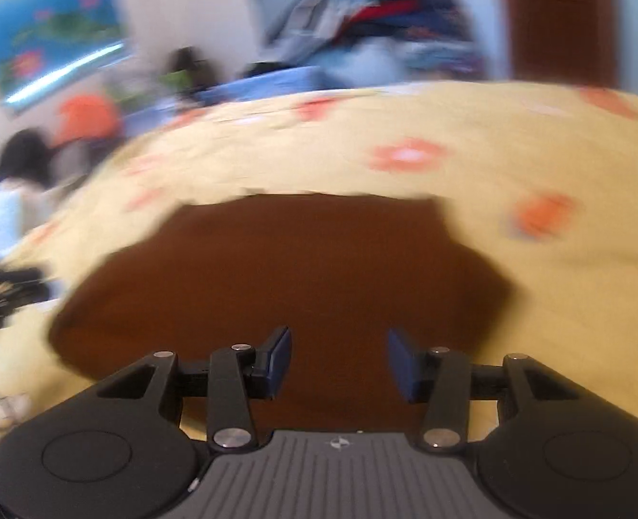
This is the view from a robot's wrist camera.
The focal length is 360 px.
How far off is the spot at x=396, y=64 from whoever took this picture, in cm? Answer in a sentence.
The camera is separated from the spot at x=396, y=64 by 175.1 centimeters.
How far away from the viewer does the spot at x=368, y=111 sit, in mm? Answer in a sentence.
The spot at x=368, y=111 lies at roughly 603 millimeters from the camera.
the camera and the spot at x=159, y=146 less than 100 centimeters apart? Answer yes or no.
yes
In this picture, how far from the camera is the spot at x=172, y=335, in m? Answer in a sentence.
The spot at x=172, y=335 is at a depth of 0.295 meters.
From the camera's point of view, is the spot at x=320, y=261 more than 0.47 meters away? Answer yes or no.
no
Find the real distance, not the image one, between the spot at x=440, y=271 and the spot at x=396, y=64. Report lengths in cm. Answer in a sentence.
The vector from the spot at x=440, y=271 to the spot at x=396, y=64 has a length of 187.2 centimeters.
